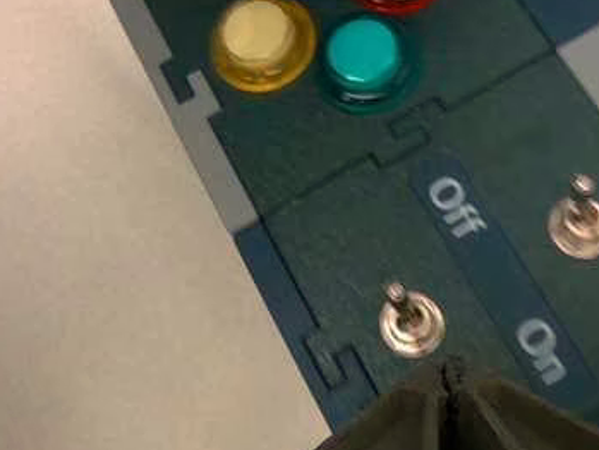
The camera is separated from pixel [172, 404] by 30 cm.
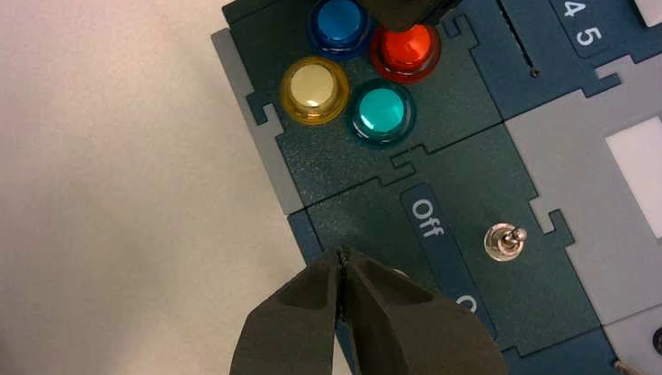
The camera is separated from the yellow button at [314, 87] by 18 cm.
